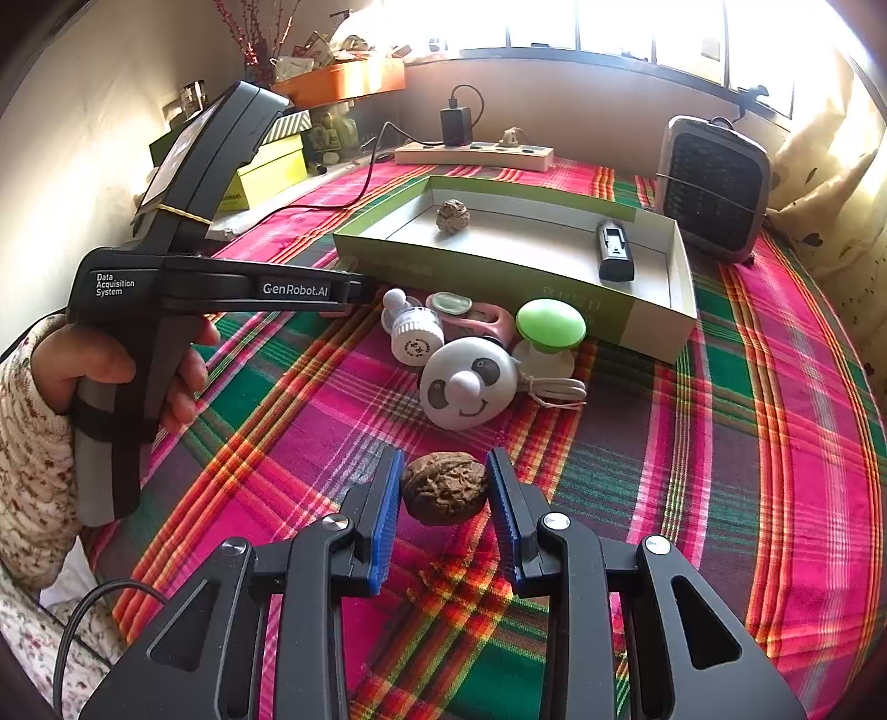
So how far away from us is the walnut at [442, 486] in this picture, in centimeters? Around 10.2 cm
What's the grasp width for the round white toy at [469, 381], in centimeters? Around 4.4 cm
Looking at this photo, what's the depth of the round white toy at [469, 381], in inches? Around 5.5 in
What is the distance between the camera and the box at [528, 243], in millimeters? Around 255 mm
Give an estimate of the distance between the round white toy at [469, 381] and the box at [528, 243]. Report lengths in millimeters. Around 168 mm
